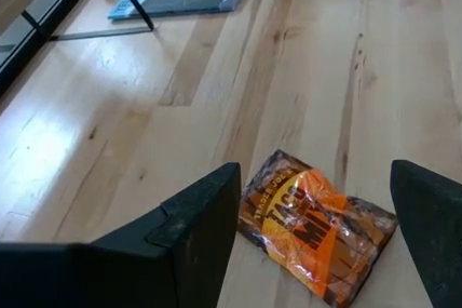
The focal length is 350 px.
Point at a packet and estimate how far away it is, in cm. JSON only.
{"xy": [318, 230], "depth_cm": 25.2}
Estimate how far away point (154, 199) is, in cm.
32.4
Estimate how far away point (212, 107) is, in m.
0.379
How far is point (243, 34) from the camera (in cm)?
44.2
